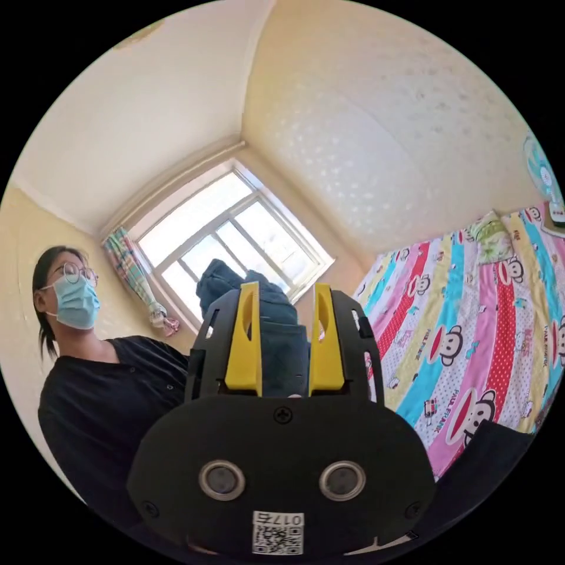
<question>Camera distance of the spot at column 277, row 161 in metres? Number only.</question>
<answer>1.66</answer>
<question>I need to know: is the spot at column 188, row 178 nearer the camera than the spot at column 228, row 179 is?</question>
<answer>Yes.</answer>
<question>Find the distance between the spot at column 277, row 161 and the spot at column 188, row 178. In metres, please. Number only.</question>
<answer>1.10</answer>
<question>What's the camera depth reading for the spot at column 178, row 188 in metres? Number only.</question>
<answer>1.47</answer>
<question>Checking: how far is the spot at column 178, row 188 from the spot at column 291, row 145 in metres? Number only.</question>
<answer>1.36</answer>
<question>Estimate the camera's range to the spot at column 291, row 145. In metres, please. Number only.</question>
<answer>1.36</answer>
